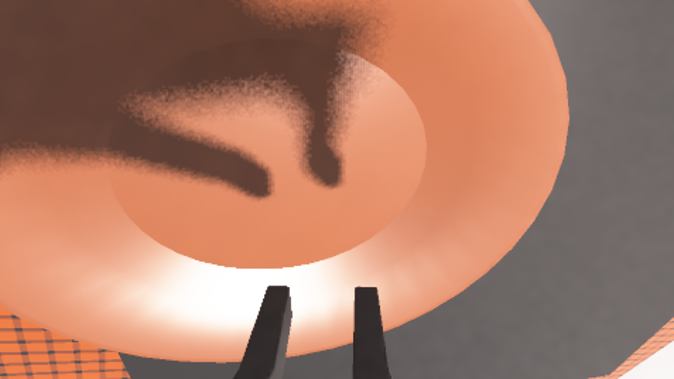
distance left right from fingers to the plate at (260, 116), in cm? Left: 2.0cm.
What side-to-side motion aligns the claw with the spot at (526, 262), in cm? Right: 9.7cm.
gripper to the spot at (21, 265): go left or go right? Left.
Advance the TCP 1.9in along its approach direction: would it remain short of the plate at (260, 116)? No.
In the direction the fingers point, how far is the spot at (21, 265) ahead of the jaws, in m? 0.011m.
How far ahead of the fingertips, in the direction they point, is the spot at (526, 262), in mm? 80mm.
